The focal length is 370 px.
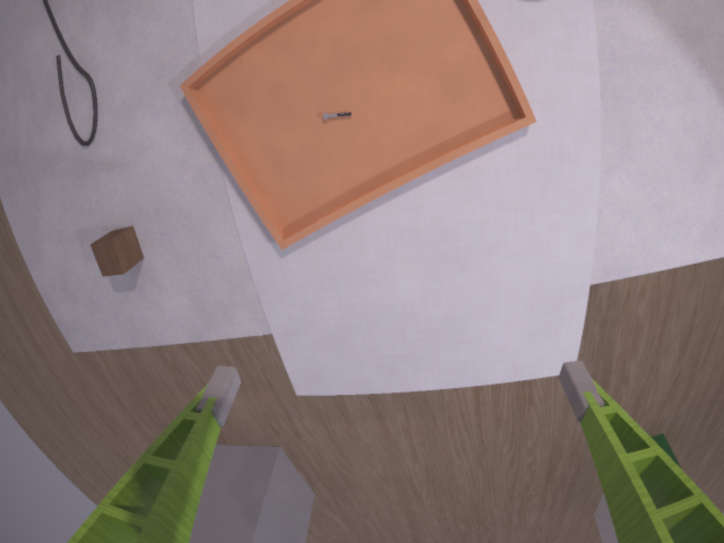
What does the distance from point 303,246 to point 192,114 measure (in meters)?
0.155

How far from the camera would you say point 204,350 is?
145.3 centimetres

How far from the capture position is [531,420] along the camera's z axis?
1.429 meters

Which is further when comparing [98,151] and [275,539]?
[275,539]

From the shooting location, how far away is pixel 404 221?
0.985 ft

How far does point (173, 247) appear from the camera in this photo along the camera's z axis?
0.343m

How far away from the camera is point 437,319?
13.41 inches

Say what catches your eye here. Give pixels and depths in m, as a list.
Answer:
- bolt (335, 114): 0.260 m
- tray (367, 68): 0.245 m
- cube (117, 251): 0.314 m

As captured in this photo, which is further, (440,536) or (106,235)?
(440,536)

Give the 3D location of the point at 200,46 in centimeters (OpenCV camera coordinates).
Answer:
(-14.0, -18.5, 25.0)

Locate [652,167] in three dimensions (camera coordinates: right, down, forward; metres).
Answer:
(0.252, -0.093, 0.244)

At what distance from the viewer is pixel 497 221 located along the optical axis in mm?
289

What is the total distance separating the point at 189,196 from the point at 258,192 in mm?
76

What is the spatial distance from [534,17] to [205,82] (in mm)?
265

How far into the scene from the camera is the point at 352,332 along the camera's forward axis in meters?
0.359

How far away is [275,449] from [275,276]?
1.657 metres

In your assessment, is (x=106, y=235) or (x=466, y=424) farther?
(x=466, y=424)

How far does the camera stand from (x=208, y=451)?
9.4 centimetres
